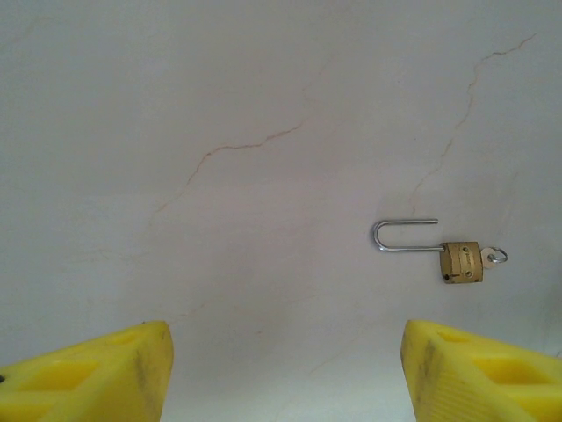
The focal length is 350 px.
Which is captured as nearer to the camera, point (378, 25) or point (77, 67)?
point (77, 67)

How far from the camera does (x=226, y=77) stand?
0.838 ft

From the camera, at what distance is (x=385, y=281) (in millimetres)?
250

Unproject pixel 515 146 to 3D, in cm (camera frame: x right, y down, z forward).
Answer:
(19.2, -5.3, 28.0)

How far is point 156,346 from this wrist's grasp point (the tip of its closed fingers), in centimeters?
3.4

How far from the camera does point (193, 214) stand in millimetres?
238

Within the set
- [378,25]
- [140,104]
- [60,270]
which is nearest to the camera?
[60,270]

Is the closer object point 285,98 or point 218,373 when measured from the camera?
point 218,373

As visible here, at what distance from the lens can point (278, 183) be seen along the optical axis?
250 mm

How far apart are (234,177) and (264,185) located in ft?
0.072

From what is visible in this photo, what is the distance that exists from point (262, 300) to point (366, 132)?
5.77 inches

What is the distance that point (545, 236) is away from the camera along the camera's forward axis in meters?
0.273

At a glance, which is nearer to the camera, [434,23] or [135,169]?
[135,169]

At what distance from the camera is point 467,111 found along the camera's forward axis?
0.279 metres

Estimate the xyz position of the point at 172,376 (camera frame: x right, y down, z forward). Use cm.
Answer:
(-7.1, 10.8, 22.2)

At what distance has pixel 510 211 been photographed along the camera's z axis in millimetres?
272

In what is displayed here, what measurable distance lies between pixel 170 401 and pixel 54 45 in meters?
0.256

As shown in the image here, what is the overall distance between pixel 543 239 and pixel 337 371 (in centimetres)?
19.5

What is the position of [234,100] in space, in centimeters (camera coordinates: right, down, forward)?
(-3.5, -8.1, 25.4)

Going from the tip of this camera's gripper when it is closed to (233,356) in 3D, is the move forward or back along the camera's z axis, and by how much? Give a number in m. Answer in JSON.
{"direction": "forward", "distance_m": 0.136}

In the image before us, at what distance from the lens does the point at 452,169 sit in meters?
0.270

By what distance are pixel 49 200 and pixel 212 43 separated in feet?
0.523

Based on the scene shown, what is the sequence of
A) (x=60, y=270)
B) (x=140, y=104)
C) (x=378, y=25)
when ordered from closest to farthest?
1. (x=60, y=270)
2. (x=140, y=104)
3. (x=378, y=25)

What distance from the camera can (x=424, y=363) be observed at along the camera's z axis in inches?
3.15

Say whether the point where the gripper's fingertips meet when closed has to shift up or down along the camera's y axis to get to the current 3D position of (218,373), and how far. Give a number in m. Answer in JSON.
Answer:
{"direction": "down", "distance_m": 0.072}

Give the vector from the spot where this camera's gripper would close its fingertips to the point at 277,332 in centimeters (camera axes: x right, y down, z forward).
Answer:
(-0.5, 4.8, 14.2)

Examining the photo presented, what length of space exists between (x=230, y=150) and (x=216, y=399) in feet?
0.551
